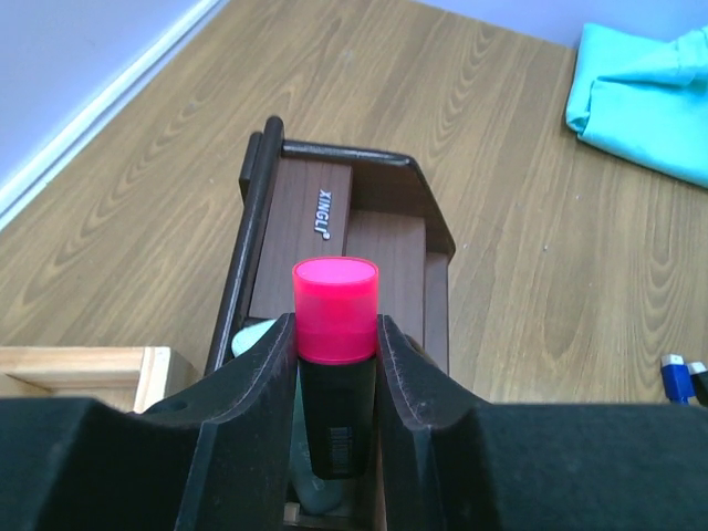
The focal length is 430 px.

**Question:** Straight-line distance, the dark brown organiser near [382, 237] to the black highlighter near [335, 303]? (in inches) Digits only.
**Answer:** 5.6

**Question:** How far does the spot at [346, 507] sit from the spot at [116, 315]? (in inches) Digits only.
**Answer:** 9.6

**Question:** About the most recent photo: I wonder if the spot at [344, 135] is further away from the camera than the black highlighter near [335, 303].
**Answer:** Yep

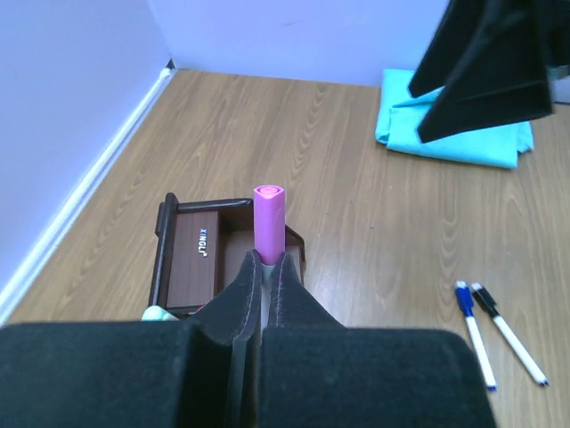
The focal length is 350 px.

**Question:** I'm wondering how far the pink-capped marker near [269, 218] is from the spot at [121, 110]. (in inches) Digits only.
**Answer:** 22.9

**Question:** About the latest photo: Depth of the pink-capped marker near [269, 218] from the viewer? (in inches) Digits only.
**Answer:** 5.3

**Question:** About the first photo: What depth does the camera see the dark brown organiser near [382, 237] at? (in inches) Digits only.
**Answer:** 10.3

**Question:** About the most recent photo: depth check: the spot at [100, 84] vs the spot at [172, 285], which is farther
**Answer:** spot at [100, 84]

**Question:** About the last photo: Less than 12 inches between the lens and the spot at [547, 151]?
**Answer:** Nope

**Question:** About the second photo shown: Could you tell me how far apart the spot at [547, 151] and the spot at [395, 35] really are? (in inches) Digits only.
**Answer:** 11.4

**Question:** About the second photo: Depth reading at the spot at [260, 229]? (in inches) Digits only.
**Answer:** 5.4

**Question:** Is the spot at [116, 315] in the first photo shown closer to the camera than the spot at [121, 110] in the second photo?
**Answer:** Yep

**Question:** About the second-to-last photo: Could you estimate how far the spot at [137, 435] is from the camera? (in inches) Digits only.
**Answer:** 1.6

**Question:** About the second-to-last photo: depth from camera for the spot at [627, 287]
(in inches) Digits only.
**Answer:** 13.9

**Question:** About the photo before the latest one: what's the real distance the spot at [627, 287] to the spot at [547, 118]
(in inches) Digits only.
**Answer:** 7.5

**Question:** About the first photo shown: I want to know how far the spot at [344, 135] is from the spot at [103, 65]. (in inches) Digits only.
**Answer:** 9.9

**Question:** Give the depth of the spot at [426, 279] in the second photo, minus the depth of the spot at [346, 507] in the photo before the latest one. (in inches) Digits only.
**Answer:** 9.4

